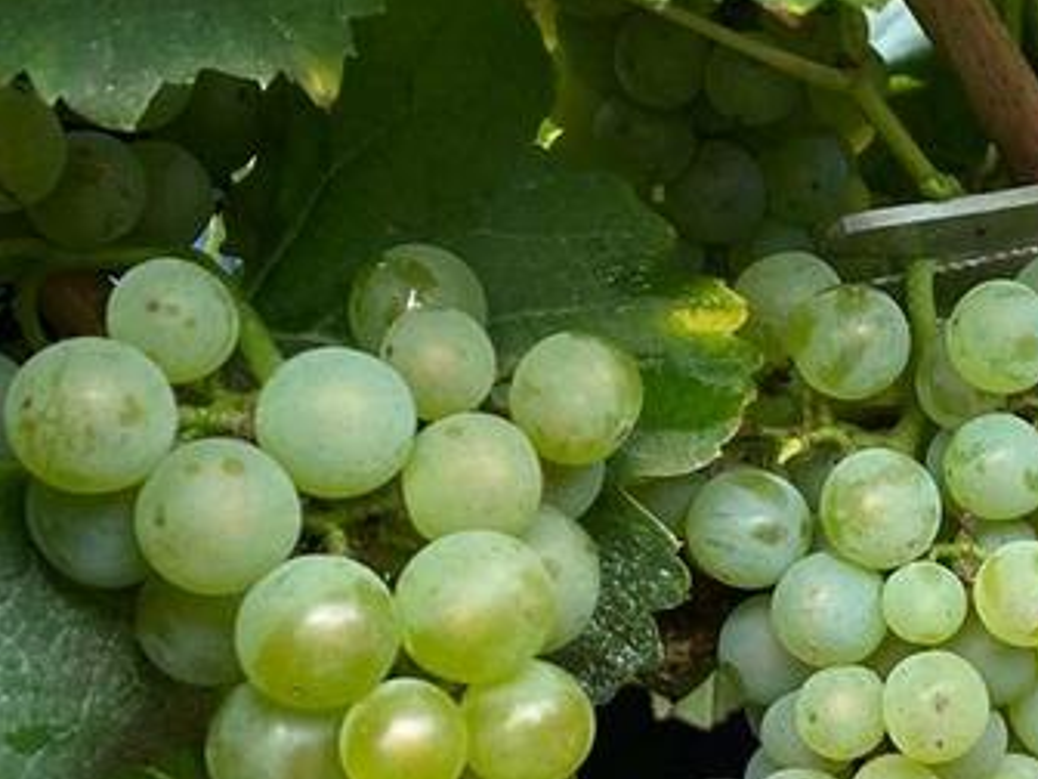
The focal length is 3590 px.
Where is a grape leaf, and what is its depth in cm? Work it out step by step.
Location: (492, 208)
Opposite edges: (344, 85), (739, 412)
Apparent size = sqrt((739 - 344)^2 + (412 - 85)^2) = 513 px
Actual size ≈ 7.8 cm
Depth = focal length * actual size / apparent size = 3590 * 7.8 / 513 = 54.6 cm
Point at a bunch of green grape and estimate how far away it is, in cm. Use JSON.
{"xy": [943, 604], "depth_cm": 53.5}
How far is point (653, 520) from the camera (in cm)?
53.4
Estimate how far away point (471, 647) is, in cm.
48.8
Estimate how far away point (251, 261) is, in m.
0.54
